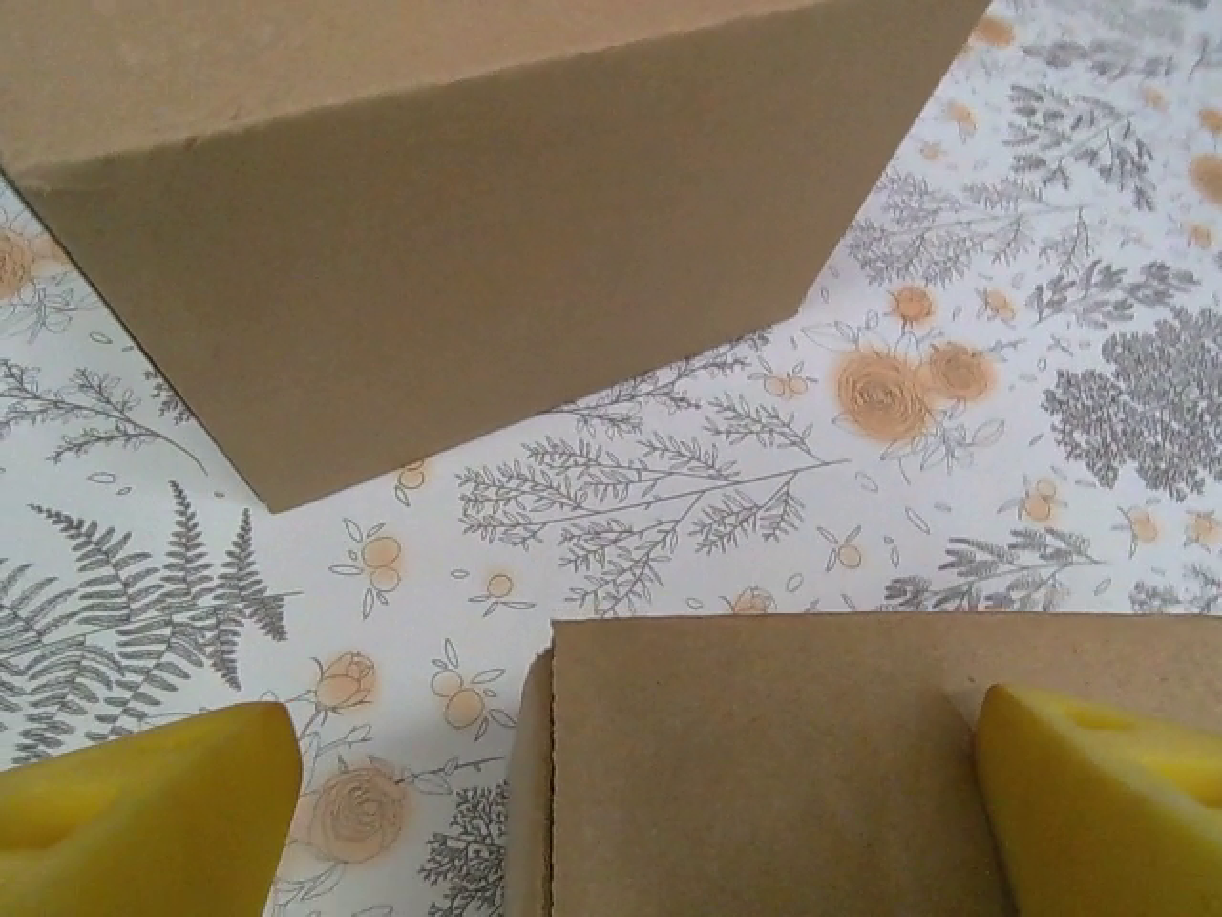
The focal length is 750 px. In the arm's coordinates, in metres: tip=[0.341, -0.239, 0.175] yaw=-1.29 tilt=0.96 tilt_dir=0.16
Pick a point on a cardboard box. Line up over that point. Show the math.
Cardboard box: at (711, 765)
Going straight down, the gripper lands at: (628, 735)
Gap right in the image ≈ 0.010 m
Gap up in the image ≈ -0.004 m
Image right, in the arm's axes = (cos(yaw), sin(yaw)) = (cos(-1.29), sin(-1.29)) = (0.277, -0.961)
Image up, in the arm's axes = (-sin(yaw), cos(yaw)) = (0.961, 0.277)
Move = gap right · image right + gap up · image up = 0.010 · (0.277, -0.961) + (-0.004) · (0.961, 0.277) = (-0.001, -0.011) m
Goal = tip + move = (0.341, -0.239) + (-0.001, -0.011) = (0.340, -0.250) m
Distance to move = √((-0.001)² + (-0.011)²) = 0.011 m
Lined up already (within 0.02 m)? 0.011 < 0.02, so yes
